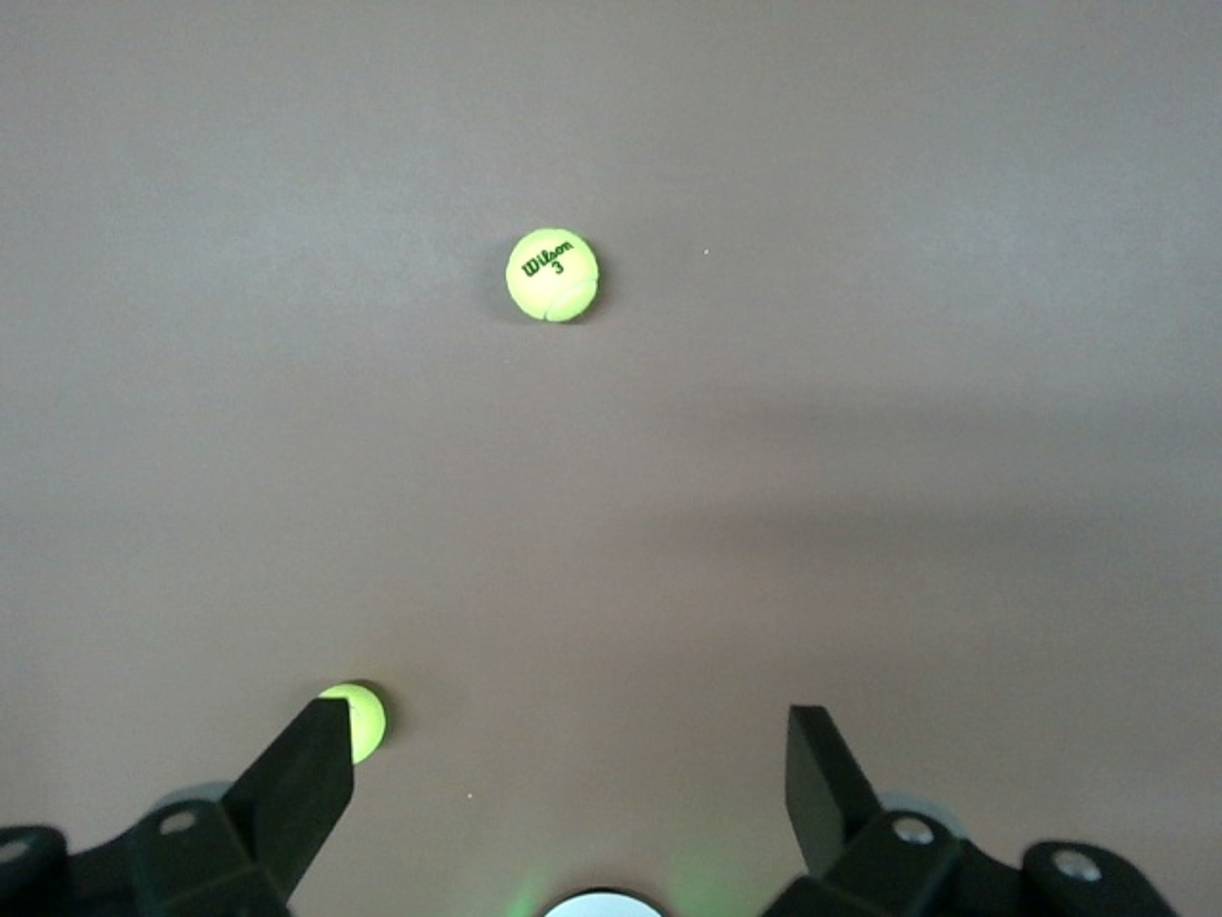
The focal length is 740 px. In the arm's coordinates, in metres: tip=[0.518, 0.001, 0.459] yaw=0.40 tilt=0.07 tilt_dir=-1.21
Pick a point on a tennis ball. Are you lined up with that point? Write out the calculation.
Tennis ball: pixel (554, 268)
Spot straight below the gripper: (606, 451)
Offset right in the picture ~ -0.032 m
Offset up in the picture ~ 0.144 m
Picture right, in the arm's axes = (cos(yaw), sin(yaw)) = (cos(0.40), sin(0.40)) = (0.921, 0.389)
Picture up, in the arm's axes = (-sin(yaw), cos(yaw)) = (-0.389, 0.921)
Move = offset right * picture right + offset up * picture up = -0.032 * (0.921, 0.389) + 0.144 * (-0.389, 0.921) = (-0.085, 0.120) m
Target = tip + move = (0.518, 0.001) + (-0.085, 0.120) = (0.433, 0.121) m
Length of the move = sqrt((-0.085)**2 + 0.120**2) = 0.147 m
Lined up (within 0.02 m)? 0.147 >= 0.02, so no
